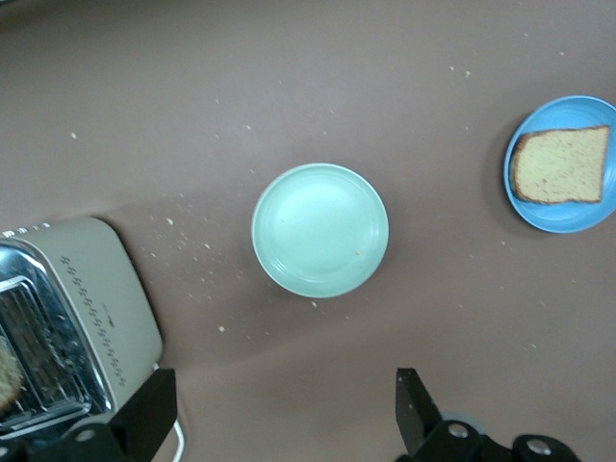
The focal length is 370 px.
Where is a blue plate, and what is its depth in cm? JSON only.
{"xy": [578, 111], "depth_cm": 54.7}
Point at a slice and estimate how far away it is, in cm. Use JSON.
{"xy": [556, 164], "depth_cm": 54.3}
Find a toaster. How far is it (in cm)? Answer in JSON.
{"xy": [80, 331], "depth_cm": 39.7}
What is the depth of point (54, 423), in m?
0.408
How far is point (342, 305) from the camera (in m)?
0.591
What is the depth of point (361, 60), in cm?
52.5
